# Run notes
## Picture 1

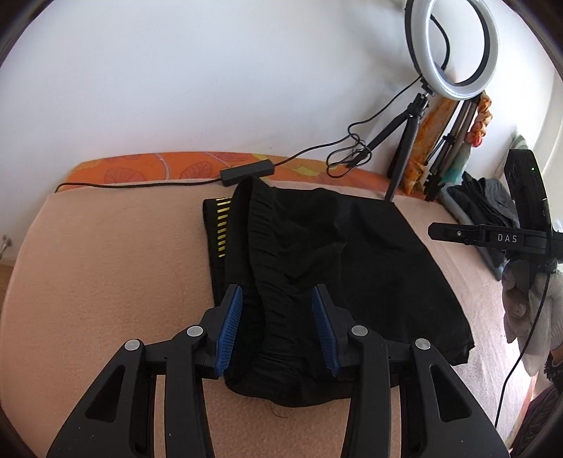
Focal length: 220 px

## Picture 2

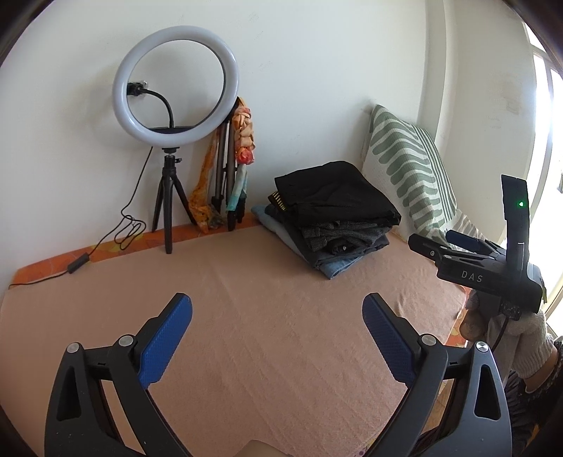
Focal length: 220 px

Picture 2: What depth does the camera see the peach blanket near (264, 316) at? around 12.7 in
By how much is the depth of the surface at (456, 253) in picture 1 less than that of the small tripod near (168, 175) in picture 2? 4.7 in
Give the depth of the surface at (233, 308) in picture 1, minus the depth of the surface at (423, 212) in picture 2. -19.5 in
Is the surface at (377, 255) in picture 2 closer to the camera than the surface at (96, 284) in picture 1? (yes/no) no
